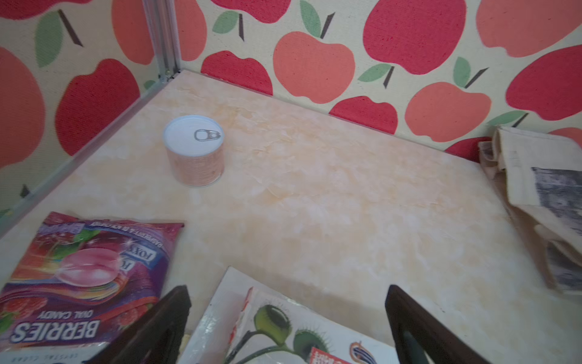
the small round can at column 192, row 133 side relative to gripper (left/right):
left
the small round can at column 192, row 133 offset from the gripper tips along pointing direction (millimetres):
207
